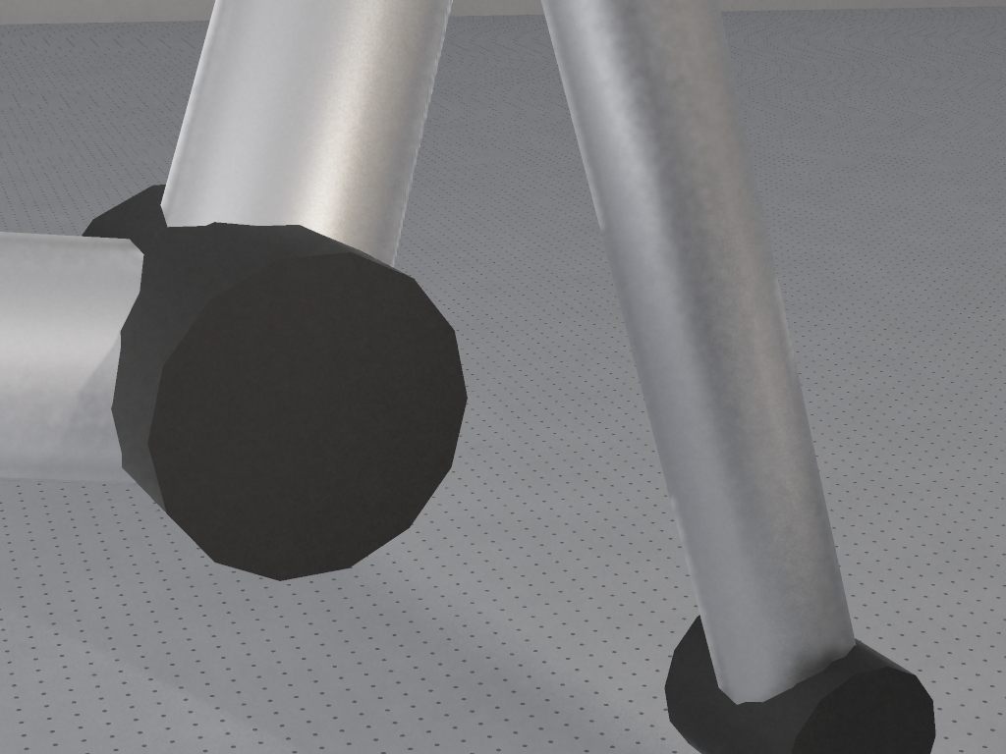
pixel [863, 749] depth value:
0.493m
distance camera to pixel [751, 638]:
0.484m
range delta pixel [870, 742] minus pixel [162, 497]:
0.226m
